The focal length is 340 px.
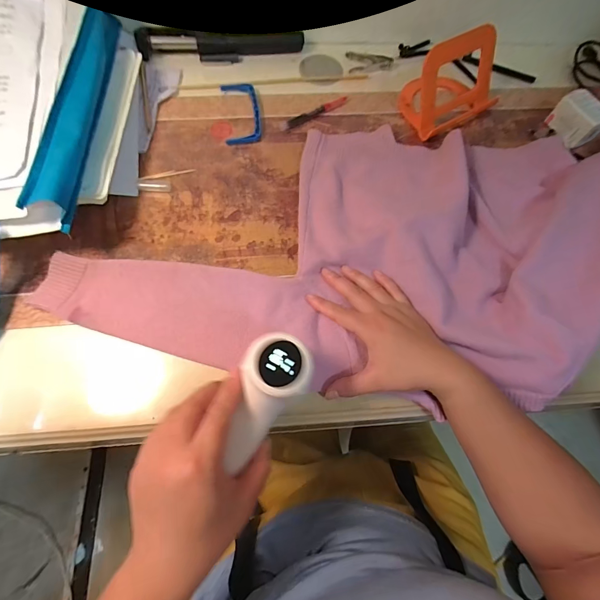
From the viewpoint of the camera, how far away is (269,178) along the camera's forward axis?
444 millimetres

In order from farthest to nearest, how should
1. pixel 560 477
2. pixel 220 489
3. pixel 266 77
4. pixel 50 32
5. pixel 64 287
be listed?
pixel 266 77, pixel 50 32, pixel 64 287, pixel 560 477, pixel 220 489

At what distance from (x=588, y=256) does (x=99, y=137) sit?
558mm

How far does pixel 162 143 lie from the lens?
0.460 meters

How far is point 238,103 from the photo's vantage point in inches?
19.24

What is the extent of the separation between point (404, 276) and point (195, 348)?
0.796 feet

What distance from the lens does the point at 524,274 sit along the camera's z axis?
37.5 cm

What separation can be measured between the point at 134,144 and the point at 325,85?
29.4cm

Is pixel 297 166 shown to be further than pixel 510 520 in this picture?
Yes

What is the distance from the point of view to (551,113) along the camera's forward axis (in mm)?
497

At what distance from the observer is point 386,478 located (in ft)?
1.501

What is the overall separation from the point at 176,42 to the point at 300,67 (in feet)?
0.624

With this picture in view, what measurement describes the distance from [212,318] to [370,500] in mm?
280

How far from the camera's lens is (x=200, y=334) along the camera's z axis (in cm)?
35.9

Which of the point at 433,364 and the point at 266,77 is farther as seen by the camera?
the point at 266,77

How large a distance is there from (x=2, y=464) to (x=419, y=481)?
2.469 ft

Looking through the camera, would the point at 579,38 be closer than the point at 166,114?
No

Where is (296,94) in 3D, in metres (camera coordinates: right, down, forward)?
(-0.006, -0.309, 0.506)

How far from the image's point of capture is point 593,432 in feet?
3.410

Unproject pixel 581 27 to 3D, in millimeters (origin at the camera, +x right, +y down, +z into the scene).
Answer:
(451, -437, 540)

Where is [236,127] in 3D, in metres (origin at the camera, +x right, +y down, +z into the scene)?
(-0.089, -0.242, 0.473)

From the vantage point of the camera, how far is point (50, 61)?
15.71 inches

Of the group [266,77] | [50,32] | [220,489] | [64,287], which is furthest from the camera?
[266,77]
